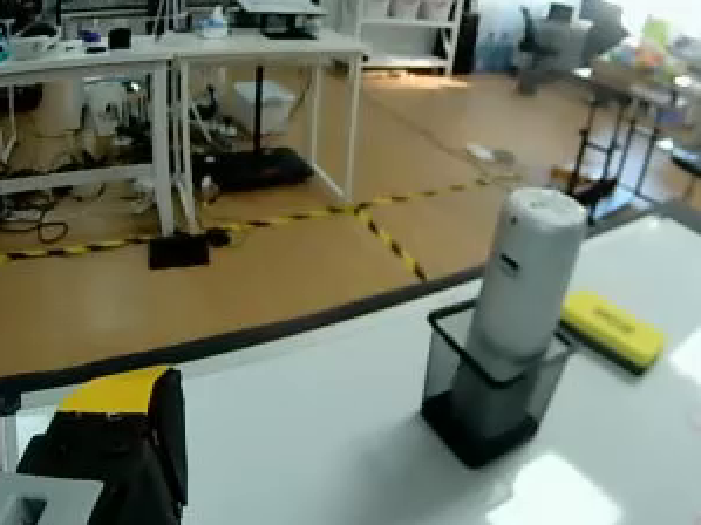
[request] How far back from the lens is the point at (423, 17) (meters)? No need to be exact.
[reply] About 4.48m.
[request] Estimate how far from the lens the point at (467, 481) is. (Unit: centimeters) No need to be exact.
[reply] About 32cm.
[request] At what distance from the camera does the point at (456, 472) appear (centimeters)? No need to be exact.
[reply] About 33cm.
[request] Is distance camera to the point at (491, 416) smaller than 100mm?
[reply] No.
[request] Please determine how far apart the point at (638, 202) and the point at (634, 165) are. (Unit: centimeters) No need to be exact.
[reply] About 60cm.
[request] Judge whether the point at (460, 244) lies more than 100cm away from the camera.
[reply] Yes.
